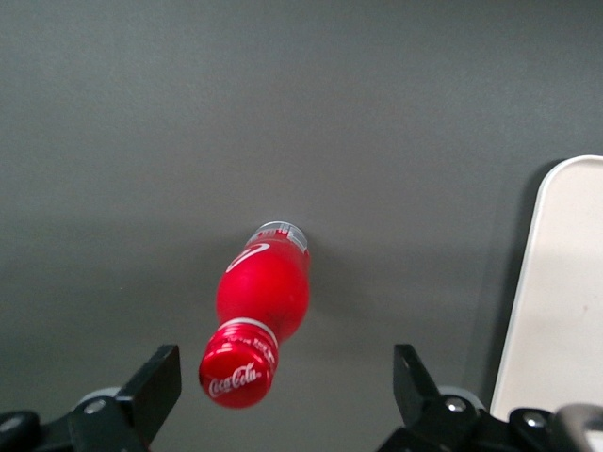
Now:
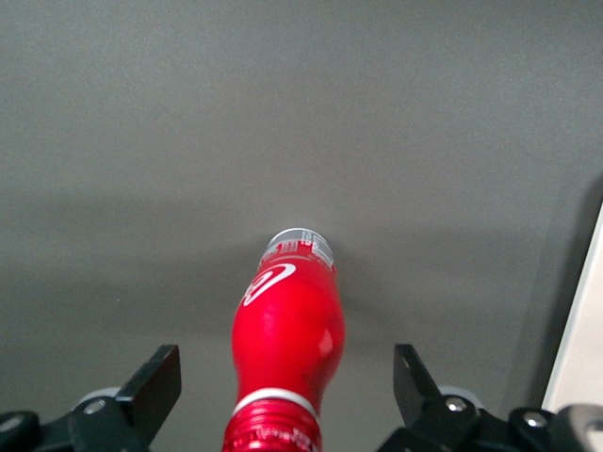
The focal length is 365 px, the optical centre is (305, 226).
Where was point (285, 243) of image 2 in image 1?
[265, 231]
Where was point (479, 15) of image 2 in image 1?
[425, 40]
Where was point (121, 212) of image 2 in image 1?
[124, 210]
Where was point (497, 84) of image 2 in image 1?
[443, 96]
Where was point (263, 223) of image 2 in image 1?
[248, 218]
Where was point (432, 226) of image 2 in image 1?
[395, 218]
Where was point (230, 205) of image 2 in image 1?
[219, 202]
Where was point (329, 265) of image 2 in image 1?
[302, 249]
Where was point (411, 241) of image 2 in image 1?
[377, 231]
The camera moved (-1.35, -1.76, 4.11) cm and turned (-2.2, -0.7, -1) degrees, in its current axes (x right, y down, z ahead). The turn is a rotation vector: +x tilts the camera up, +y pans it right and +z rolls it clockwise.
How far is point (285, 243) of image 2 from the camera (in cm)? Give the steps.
Match in image 1: (265, 231)
Lens distortion: small
Without the rotation = (265, 231) rotated by (2.2, 0.7, 1) degrees = (270, 216)
Parallax in y = 216 - 243 = -27 px
Pixels from centre = 216 - 226 = -10 px
Depth = (focal length * move down - pixels from centre * move ahead) / parallax = (365 * (-1.76) - (-10) * 4.11) / (-27) = (-642.4 - (-41.1)) / (-27) = -601.3 / (-27) = 22.3 cm
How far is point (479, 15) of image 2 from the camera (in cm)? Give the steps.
Match in image 1: (425, 40)
Lens distortion: small
Without the rotation = (425, 40) rotated by (2.2, 0.7, 1) degrees = (436, 23)
Parallax in x = 436 - 479 = -43 px
Pixels from centre = 436 - 305 = 131 px
Depth = (focal length * move right - pixels from centre * move ahead) / parallax = (365 * (-1.35) - 131 * 4.11) / (-43) = (-492.75 - 538.41) / (-43) = -1031.16 / (-43) = 24.0 cm
